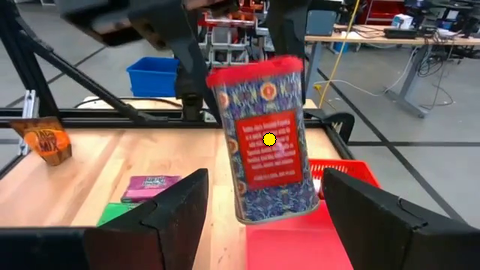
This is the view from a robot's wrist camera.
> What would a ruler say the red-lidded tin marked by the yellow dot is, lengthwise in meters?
0.078 metres, roughly.
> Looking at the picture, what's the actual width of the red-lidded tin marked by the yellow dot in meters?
I'd estimate 0.038 metres.
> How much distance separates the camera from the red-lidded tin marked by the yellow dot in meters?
Around 0.117 metres.
